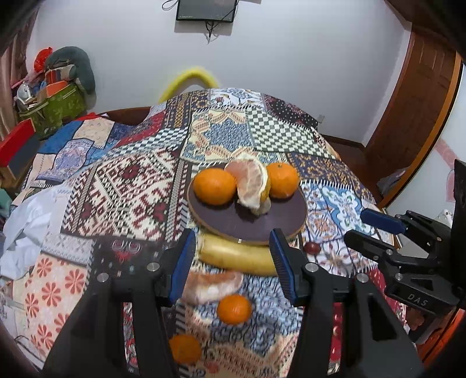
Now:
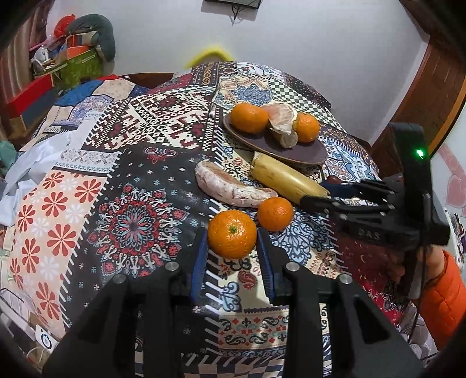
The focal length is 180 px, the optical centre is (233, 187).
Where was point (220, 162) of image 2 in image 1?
hidden
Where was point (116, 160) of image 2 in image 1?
[91, 252]
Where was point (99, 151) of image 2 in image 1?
[75, 237]
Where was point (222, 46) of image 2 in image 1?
[201, 67]
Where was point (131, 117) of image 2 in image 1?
[98, 193]
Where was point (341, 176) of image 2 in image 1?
[324, 233]
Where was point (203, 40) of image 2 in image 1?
[181, 63]
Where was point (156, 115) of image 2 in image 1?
[120, 193]
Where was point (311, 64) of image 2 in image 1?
[294, 73]
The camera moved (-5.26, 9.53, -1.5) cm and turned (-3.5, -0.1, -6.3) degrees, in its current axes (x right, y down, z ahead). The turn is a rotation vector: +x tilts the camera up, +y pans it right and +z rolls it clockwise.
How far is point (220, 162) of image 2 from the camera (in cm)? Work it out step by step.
Same point in image 1: hidden, so can't triangulate
Depth by eye ≈ 22.9 cm
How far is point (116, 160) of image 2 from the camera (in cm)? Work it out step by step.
Same point in image 1: (91, 252)
Lens distortion: too large to triangulate
Depth by eye ≈ 20.4 cm
